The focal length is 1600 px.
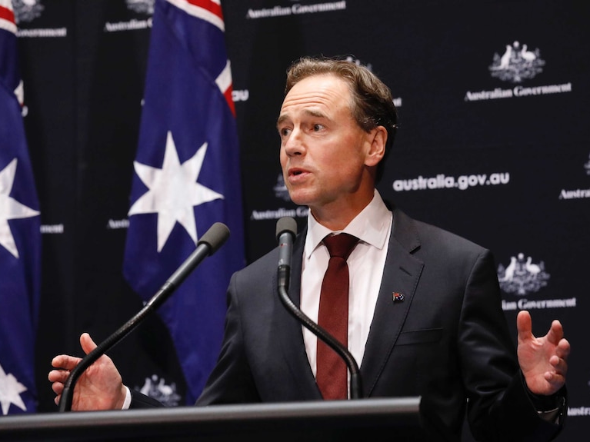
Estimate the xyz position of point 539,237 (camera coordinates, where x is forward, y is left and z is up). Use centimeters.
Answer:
(744, -113, -8)

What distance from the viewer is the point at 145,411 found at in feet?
9.58

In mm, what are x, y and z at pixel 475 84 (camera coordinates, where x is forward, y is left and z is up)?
(7721, -870, 655)

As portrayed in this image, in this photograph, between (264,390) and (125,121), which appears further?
(125,121)

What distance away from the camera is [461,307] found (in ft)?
14.9

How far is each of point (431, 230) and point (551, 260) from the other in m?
2.55

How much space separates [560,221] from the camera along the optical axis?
24.3ft

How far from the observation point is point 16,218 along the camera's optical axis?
304 inches

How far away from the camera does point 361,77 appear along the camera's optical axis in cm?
528

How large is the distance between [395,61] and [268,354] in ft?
11.8

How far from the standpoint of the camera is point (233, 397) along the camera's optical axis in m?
4.79

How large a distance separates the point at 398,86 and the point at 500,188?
79cm

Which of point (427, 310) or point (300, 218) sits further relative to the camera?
point (300, 218)

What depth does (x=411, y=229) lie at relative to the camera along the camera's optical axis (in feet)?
16.3

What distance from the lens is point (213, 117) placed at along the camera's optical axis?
7.58 m

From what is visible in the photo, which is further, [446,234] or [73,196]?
[73,196]

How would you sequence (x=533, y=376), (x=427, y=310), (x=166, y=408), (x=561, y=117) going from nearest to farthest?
1. (x=166, y=408)
2. (x=533, y=376)
3. (x=427, y=310)
4. (x=561, y=117)

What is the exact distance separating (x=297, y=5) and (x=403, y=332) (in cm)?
407

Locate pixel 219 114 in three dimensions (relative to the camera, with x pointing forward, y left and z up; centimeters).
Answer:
(756, 36, 50)

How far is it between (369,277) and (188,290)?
2.68m

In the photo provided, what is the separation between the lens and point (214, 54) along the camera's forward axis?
25.2 ft

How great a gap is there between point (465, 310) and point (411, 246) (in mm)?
379

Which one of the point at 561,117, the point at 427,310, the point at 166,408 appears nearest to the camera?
the point at 166,408
